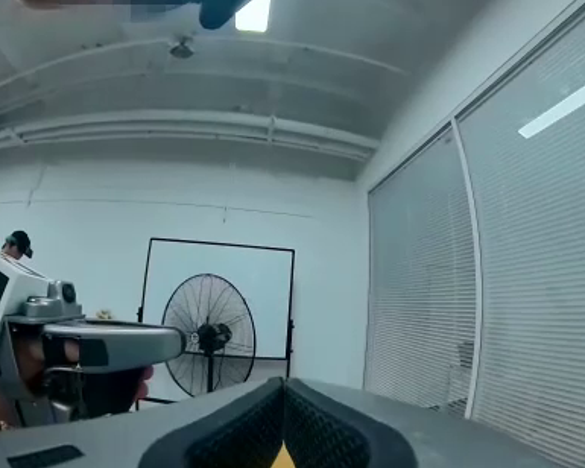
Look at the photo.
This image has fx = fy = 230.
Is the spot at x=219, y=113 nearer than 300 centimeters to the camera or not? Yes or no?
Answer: Yes
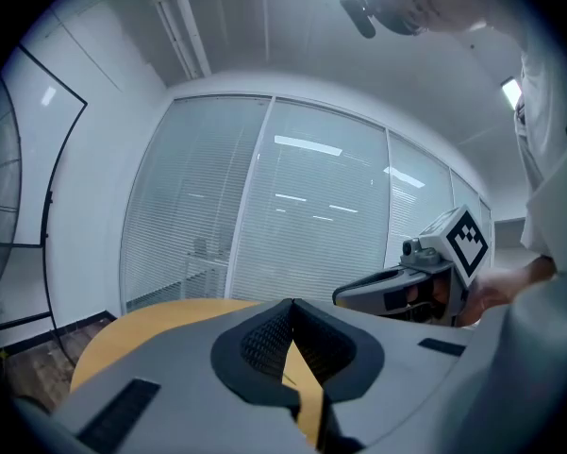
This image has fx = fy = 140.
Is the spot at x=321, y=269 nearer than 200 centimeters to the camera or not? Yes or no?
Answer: Yes
